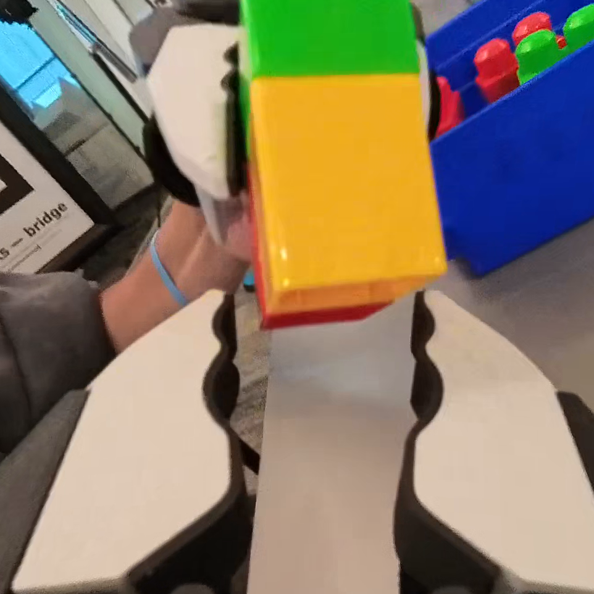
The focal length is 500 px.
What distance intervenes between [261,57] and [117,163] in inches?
188.92

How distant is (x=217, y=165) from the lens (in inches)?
4.71

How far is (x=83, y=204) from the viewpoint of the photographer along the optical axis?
0.62 meters

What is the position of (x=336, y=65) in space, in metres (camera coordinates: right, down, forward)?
(0.007, -0.040, 0.090)

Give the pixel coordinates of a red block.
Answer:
[312,317]

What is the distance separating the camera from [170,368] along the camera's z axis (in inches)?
3.81

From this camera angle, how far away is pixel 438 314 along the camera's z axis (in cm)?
11.2

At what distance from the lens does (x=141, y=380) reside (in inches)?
3.71

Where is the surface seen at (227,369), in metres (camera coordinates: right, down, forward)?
(-0.014, 0.015, 0.101)

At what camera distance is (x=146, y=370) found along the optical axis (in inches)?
3.82

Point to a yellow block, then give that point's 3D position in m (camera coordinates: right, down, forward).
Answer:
(341, 182), at (0.008, -0.020, 0.087)

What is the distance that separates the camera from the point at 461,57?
0.43 meters

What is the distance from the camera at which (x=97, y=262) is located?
401.9 cm

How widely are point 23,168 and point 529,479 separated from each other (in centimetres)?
63.6

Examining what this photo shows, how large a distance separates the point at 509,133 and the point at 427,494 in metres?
0.25
